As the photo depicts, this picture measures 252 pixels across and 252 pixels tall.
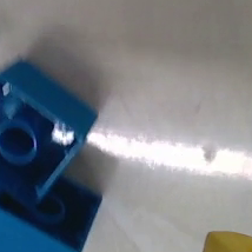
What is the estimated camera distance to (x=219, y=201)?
0.504 feet

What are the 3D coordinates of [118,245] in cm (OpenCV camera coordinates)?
(-0.3, 4.1, 16.7)

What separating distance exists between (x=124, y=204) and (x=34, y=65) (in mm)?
55

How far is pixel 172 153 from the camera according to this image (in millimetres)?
150

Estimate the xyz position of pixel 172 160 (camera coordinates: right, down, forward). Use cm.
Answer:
(1.4, 1.1, 15.1)

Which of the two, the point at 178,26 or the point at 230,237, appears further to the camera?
the point at 178,26

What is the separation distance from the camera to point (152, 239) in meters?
0.16

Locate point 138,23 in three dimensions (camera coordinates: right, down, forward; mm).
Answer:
(4, -30, 136)

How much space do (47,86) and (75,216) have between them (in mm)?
42

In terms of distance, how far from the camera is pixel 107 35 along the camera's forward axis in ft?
0.46

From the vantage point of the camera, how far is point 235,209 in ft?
0.51

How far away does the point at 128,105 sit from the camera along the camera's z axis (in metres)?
0.15

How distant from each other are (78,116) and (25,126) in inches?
0.63

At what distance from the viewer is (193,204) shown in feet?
0.51

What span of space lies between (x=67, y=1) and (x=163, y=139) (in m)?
0.05

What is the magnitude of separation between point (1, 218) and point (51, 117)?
3.4 cm

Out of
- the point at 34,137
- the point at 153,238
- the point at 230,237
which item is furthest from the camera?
the point at 153,238

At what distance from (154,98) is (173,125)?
0.40 inches

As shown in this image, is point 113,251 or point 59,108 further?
point 113,251

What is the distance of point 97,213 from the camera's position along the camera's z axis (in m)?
0.16

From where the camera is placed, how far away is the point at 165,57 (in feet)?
0.46

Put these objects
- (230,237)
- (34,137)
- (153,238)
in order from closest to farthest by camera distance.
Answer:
(230,237)
(34,137)
(153,238)

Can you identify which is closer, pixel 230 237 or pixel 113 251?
pixel 230 237
